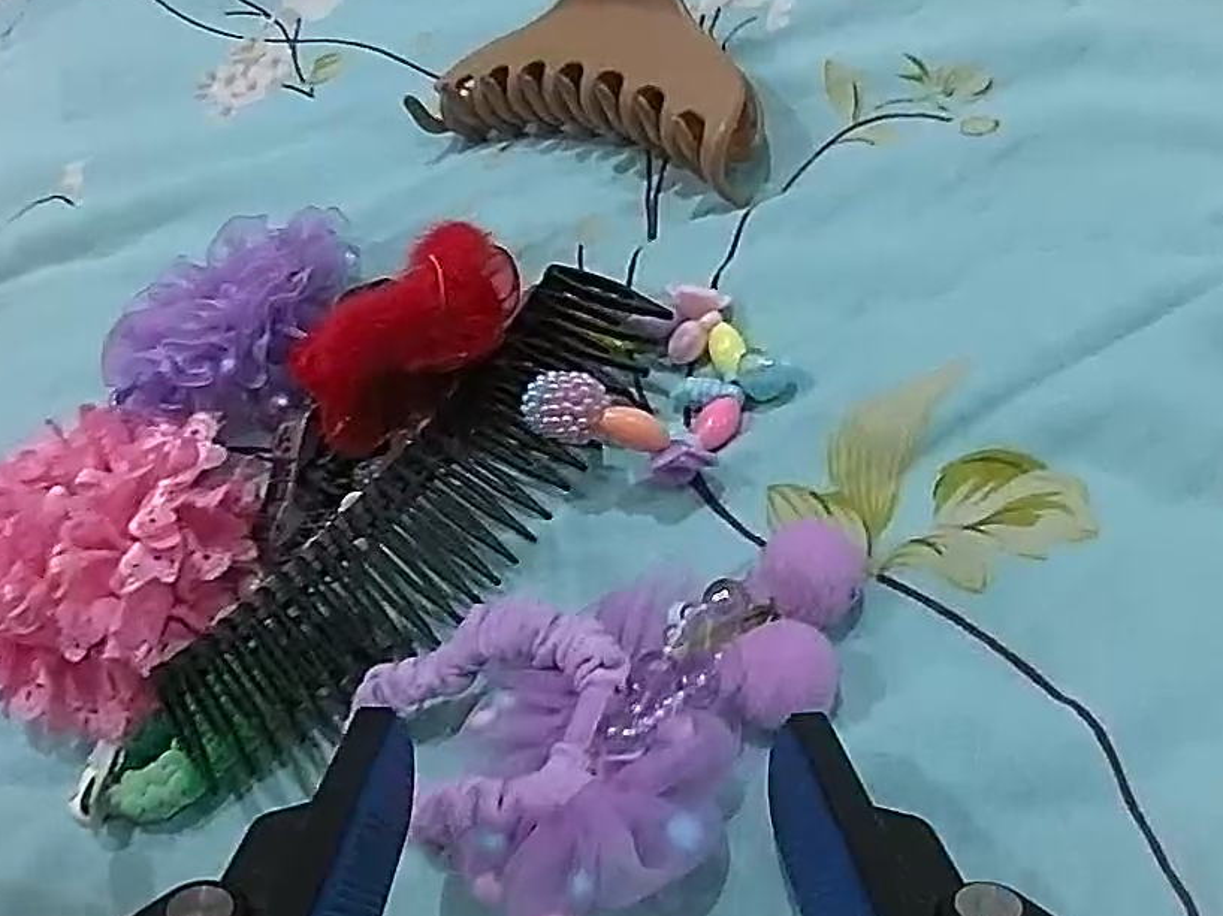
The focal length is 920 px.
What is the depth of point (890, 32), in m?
0.21
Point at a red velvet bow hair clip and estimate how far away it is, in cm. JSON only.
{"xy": [384, 354], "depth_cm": 18.8}
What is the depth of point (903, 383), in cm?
16.3
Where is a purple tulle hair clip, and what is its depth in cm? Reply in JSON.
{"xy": [609, 725], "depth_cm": 13.6}
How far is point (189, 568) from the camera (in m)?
0.20
